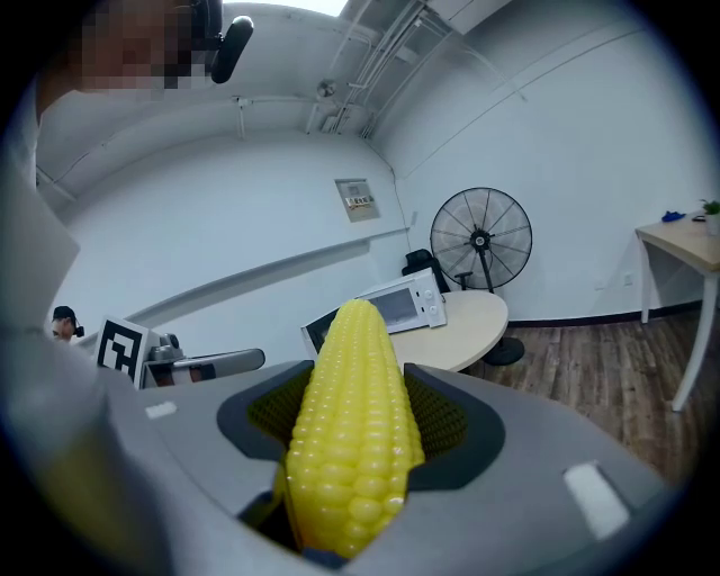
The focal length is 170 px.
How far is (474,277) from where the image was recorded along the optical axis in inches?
50.77

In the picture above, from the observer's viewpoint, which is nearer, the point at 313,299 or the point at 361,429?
the point at 361,429

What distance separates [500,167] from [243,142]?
2.562 m

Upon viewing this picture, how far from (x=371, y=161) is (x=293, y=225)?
147.0cm

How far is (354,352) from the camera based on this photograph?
0.277 feet

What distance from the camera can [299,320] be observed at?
5.042 feet

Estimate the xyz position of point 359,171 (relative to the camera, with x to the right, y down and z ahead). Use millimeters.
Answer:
(-16, -1407, 1897)

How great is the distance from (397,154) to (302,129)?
4.150 feet

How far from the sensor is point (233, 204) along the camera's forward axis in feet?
4.051

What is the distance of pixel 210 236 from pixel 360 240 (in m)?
1.457

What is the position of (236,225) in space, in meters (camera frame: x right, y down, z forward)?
(-1.079, -0.508, 1.244)

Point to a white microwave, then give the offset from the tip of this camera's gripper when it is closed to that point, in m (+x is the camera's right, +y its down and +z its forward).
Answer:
(388, 307), offset (0.157, 0.075, 0.793)

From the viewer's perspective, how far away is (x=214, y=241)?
114.6 cm

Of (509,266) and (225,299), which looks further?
(225,299)

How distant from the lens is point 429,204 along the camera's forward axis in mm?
1841

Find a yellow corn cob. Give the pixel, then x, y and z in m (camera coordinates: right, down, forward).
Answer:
(351, 422), at (-0.004, 0.053, 0.054)

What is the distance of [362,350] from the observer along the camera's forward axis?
8.7 centimetres

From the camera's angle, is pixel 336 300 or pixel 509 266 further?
pixel 336 300

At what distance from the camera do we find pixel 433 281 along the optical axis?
2.350 feet
